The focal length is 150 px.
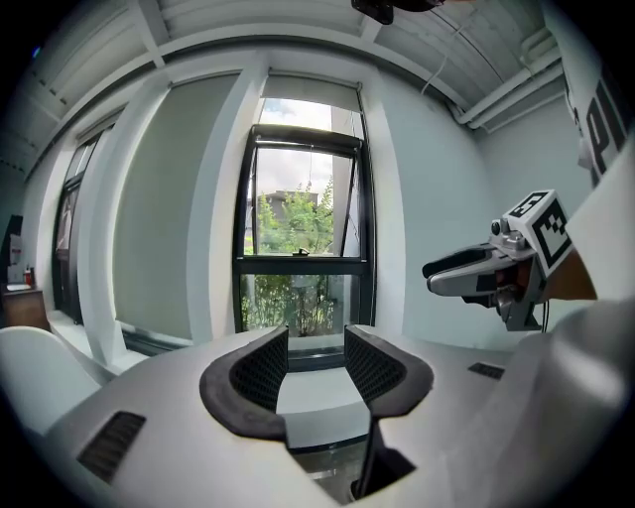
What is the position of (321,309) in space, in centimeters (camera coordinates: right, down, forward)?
(1.9, 35.4, 92.1)

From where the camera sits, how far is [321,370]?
758 mm

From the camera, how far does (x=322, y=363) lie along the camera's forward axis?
31.45 inches

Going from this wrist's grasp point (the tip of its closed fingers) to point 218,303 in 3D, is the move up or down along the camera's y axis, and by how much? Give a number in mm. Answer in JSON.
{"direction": "down", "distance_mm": 136}

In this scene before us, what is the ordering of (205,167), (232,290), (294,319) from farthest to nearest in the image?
(294,319), (232,290), (205,167)

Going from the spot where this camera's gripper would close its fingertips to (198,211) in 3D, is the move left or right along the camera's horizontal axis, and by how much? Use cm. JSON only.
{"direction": "left", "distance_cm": 42.6}

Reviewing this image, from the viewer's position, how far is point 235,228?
695 mm

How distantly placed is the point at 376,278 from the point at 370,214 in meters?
0.372

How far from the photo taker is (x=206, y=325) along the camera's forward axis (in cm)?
41.9

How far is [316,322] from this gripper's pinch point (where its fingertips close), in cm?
89.5

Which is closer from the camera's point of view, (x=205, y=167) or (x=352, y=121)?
(x=205, y=167)

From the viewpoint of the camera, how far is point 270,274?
750 mm

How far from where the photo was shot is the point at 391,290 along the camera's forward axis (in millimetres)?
689

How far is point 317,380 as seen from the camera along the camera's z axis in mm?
678

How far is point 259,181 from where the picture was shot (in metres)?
0.844

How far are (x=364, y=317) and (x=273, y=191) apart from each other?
952 millimetres

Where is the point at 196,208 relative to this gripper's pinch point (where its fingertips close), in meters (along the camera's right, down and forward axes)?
(-0.436, -0.211, 0.320)

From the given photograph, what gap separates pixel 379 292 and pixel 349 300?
237 millimetres

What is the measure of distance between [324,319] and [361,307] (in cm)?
25.0

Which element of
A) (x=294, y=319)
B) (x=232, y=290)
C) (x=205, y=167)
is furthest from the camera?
(x=294, y=319)

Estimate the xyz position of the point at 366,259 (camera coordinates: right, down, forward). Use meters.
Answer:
(0.279, 0.034, 0.856)

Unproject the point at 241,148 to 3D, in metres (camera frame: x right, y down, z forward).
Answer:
(-0.406, -0.554, 0.641)

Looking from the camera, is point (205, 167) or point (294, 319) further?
point (294, 319)

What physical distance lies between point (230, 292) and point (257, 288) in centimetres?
20.6

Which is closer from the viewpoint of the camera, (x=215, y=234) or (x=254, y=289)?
(x=215, y=234)

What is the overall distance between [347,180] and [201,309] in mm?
1065

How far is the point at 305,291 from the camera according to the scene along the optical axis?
0.897 m
